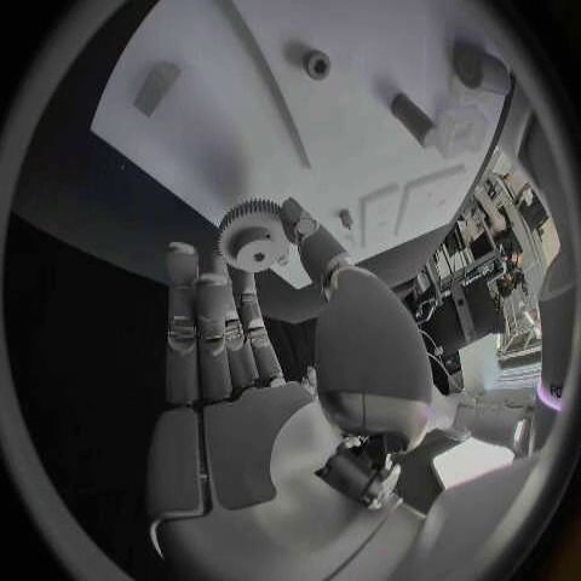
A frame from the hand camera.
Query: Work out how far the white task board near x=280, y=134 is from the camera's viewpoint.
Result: Around 0.101 meters
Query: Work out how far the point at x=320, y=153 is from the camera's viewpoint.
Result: Around 0.107 meters
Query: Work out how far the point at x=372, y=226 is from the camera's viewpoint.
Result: Around 0.213 meters
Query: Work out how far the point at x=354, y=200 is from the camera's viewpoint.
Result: Around 0.172 meters
